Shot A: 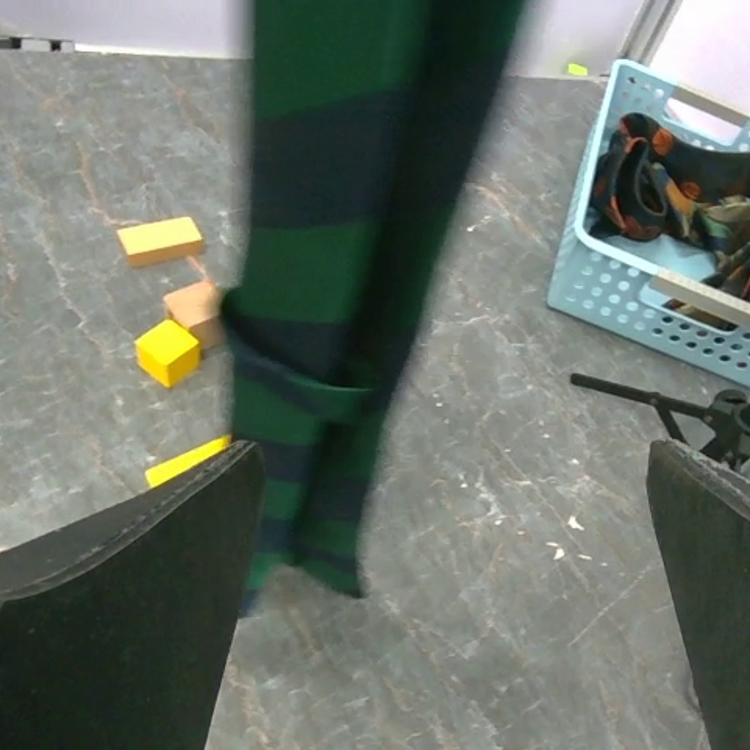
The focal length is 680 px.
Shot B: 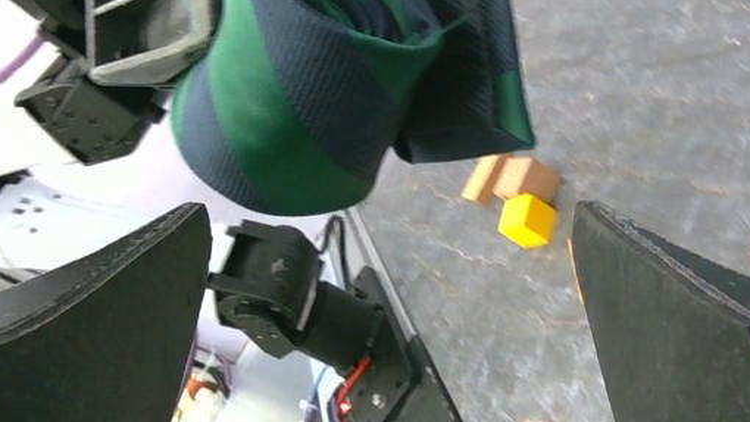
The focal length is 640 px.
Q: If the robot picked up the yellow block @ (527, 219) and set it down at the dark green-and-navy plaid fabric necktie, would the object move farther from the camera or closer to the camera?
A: closer
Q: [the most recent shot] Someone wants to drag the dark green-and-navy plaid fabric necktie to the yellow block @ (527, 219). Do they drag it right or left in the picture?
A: right
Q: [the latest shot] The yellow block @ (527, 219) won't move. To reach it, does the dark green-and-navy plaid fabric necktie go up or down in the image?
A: down
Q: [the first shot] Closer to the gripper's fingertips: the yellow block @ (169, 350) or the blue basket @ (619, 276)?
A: yellow block
